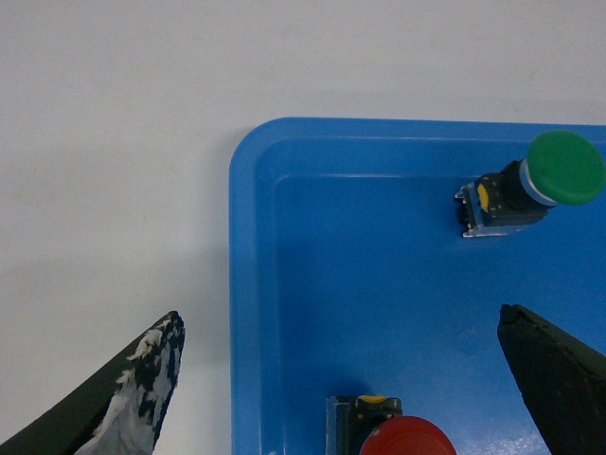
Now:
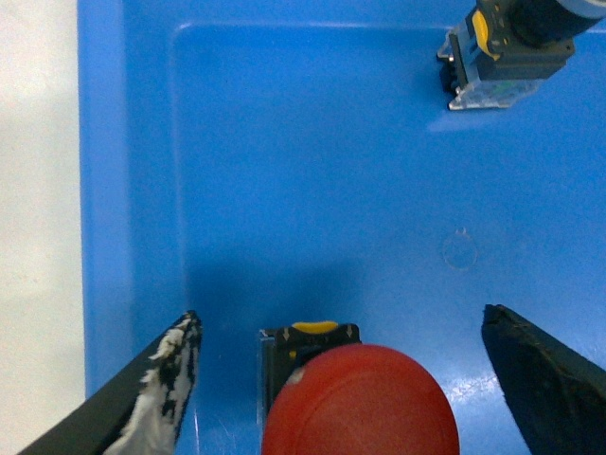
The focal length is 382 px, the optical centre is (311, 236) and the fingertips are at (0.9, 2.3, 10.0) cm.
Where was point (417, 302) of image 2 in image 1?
[438, 381]
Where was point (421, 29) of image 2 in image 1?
[444, 177]
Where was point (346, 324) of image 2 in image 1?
[393, 398]
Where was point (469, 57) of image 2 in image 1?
[476, 208]
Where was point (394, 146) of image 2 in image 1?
[424, 264]
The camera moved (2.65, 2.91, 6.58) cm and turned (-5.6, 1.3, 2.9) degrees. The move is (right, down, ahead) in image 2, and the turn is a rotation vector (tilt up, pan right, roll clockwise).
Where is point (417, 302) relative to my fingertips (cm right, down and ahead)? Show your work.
In image 1: (438, 381)
Lens distortion: small
With the camera's turn undone = (438, 381) rotated by (5.6, -1.3, -2.9) degrees = (431, 333)
Disparity in y = 333 − 302 = 31 px
Pixels from centre = 333 − 236 = 97 px
Depth = (focal length × move down − pixels from centre × move ahead) / disparity = (382 × 2.91 − 97 × 6.58) / 31 = (1111.62 − 638.26) / 31 = 473.36 / 31 = 15.3 cm
Right of the camera = (x − centre x) × depth / focal length = (417 − 311) × 15.3 / 382 = 4.2 cm
Down from the camera = (y − centre y) × depth / focal length = (302 − 236) × 15.3 / 382 = 2.6 cm
Offset = (right, down, depth) − fingertips = (4.2, 2.6, 15.3) − (0.9, 2.3, 10.0) = (3.3, 0.3, 5.3) cm
Between the fingers? no
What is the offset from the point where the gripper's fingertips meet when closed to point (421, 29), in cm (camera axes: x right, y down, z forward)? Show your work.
In image 1: (444, 177)
Lens distortion: small
With the camera's turn undone = (444, 177) rotated by (5.6, -1.3, -2.9) degrees = (433, 132)
Disparity in y = 132 − 29 = 103 px
Pixels from centre = 132 − 236 = -104 px
Depth = (focal length × move down − pixels from centre × move ahead) / disparity = (382 × 2.91 − (-104) × 6.58) / 103 = (1111.62 − (-684.32)) / 103 = 1795.94 / 103 = 17.4 cm
Right of the camera = (x − centre x) × depth / focal length = (421 − 311) × 17.4 / 382 = 5.0 cm
Down from the camera = (y − centre y) × depth / focal length = (29 − 236) × 17.4 / 382 = -9.4 cm
Offset = (right, down, depth) − fingertips = (5.0, -9.4, 17.4) − (0.9, 2.3, 10.0) = (4.1, -11.7, 7.4) cm
Between the fingers? no
